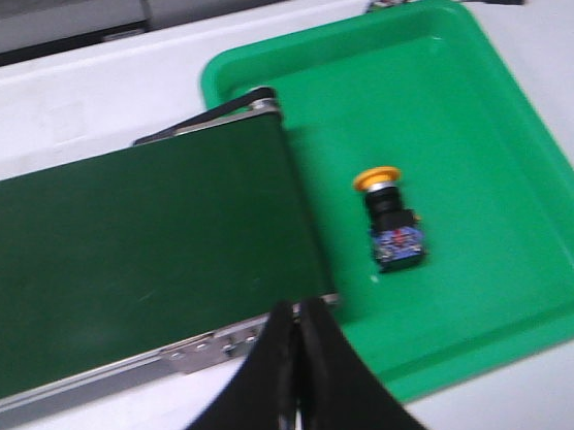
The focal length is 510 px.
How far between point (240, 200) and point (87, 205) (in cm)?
10.4

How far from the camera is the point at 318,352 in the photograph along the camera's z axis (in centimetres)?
8.8

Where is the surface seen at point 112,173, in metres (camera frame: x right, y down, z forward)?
(-0.124, -0.029, 0.364)

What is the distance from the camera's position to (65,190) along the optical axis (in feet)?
1.18

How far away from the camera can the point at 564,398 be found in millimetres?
340

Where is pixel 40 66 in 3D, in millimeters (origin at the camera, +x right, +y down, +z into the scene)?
(-240, -145, 503)

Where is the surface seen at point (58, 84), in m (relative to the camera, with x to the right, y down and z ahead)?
(-0.219, -0.126, 0.493)

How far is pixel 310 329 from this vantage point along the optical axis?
96mm

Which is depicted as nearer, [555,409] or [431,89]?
[555,409]

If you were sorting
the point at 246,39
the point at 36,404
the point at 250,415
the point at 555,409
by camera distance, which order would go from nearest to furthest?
the point at 250,415, the point at 555,409, the point at 36,404, the point at 246,39

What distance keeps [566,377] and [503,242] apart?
10.4cm

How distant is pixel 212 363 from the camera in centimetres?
35.3

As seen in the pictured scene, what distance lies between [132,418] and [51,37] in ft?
1.21

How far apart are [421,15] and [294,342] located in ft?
1.52

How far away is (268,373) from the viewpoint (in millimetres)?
81

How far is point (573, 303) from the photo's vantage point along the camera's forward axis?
0.37 meters

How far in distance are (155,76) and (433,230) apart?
11.76 inches

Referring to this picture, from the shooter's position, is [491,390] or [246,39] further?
[246,39]

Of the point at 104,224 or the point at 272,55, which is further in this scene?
the point at 272,55

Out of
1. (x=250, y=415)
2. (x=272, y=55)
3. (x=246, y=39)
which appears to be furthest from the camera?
(x=246, y=39)

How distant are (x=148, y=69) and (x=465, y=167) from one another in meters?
0.31

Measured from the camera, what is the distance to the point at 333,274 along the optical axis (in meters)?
0.39

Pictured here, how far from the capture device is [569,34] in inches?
19.28
